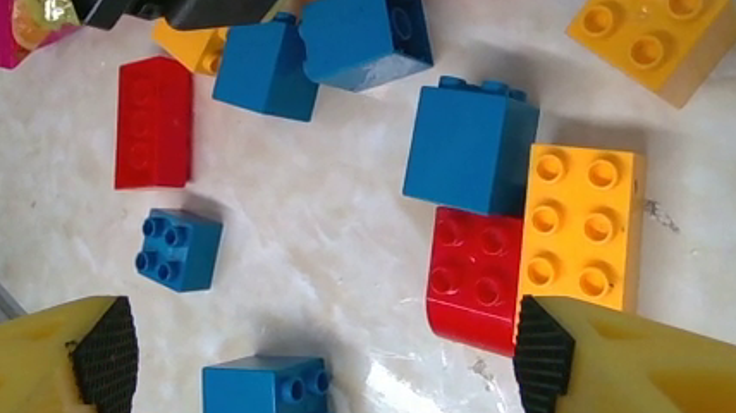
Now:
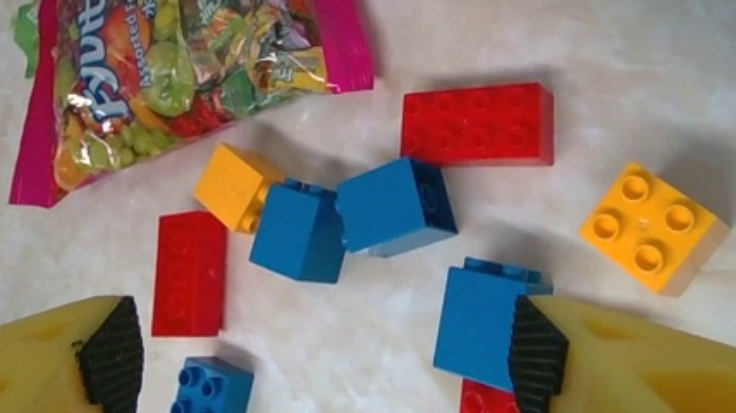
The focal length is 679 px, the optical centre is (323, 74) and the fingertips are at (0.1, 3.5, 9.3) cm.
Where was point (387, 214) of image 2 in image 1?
[354, 40]
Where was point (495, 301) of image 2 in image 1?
[472, 119]
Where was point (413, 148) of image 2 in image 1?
out of view
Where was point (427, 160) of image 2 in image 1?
out of view
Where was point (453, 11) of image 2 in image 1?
out of view
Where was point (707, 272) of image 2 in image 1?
[716, 79]
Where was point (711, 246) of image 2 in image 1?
[721, 45]
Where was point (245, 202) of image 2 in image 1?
[204, 39]
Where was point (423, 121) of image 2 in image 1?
out of view
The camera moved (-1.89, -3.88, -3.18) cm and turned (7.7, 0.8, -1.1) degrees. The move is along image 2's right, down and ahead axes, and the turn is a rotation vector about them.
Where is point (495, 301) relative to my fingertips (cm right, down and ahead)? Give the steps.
Same point in image 1: (472, 119)
Lens distortion: small
Corrected for the turn = (472, 119) rotated by (-7.7, -0.8, 1.1) degrees = (463, 215)
Disparity in y = 215 - 301 = -86 px
Pixels from centre = 215 - 74 = 141 px
Depth = (focal length * move down - pixels from centre * move ahead) / disparity = (679 * (-3.88) - 141 * (-3.18)) / (-86) = (-2634.52 - (-448.38)) / (-86) = -2186.14 / (-86) = 25.4 cm
Right of the camera = (x - centre x) * depth / focal length = (495 - 323) * 25.4 / 679 = 6.4 cm
Down from the camera = (y - centre y) * depth / focal length = (301 - 74) * 25.4 / 679 = 8.5 cm
From the fingertips = (right, down, depth) - fingertips = (6.4, 8.5, 25.4) - (0.1, 3.5, 9.3) = (6.3, 5.0, 16.1) cm
Would the fingertips close on that exact spot? no
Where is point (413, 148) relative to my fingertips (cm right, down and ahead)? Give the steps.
Same point in image 1: out of view, so can't triangulate
Depth: about 29.8 cm
Right of the camera = (x - centre x) * depth / focal length = (413 - 323) * 29.8 / 679 = 3.9 cm
Down from the camera = (y - centre y) * depth / focal length = (148 - 74) * 29.8 / 679 = 3.2 cm
From the fingertips = (right, down, depth) - fingertips = (3.9, 3.2, 29.8) - (0.1, 3.5, 9.3) = (3.8, -0.3, 20.5) cm
Would the fingertips close on that exact spot? no
